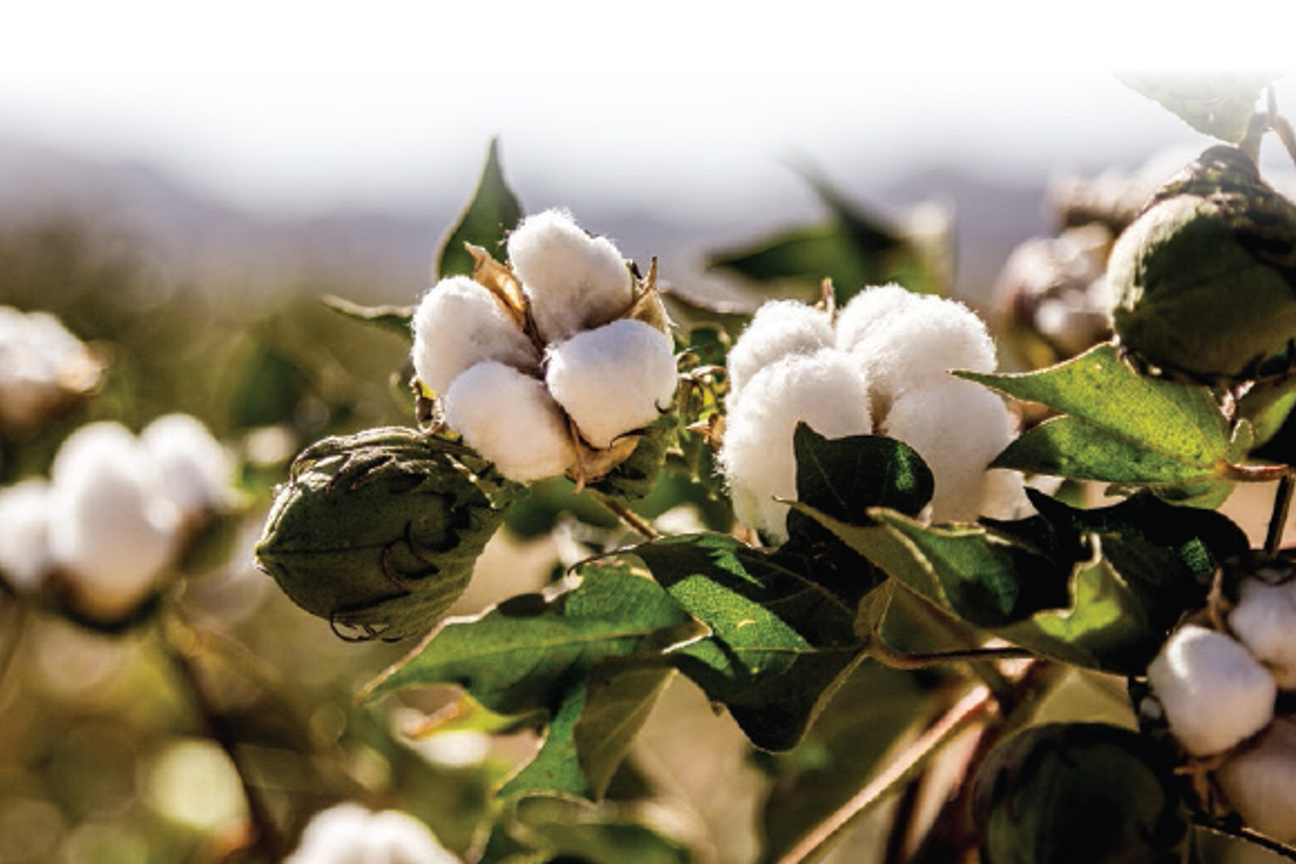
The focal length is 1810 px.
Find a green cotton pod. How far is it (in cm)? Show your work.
Pixel: (380, 532)
Edge pixels: (264, 570), (508, 487)
Size in pixels = √((508 - 264)² + (570 - 487)²) = 258 px
True size ≈ 4.4 cm
Distance from the camera = focal length × true size / size in pixels = 1810 × 4.4 / 258 = 30.9 cm
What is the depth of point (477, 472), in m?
0.312
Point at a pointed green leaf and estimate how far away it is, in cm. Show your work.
Pixel: (544, 641)
Edge pixels: (367, 693), (675, 603)
Size in pixels = √((675 - 367)² + (693 - 603)²) = 321 px
True size ≈ 5.9 cm
Distance from the camera = focal length × true size / size in pixels = 1810 × 5.9 / 321 = 33.3 cm
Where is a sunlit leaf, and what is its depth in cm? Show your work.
Pixel: (756, 632)
Edge pixels: (673, 536), (818, 708)
Size in pixels = √((818 - 673)² + (708 - 536)²) = 225 px
True size ≈ 3.7 cm
Distance from the camera = focal length × true size / size in pixels = 1810 × 3.7 / 225 = 29.8 cm
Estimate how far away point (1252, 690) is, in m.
0.254
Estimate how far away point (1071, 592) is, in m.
0.263
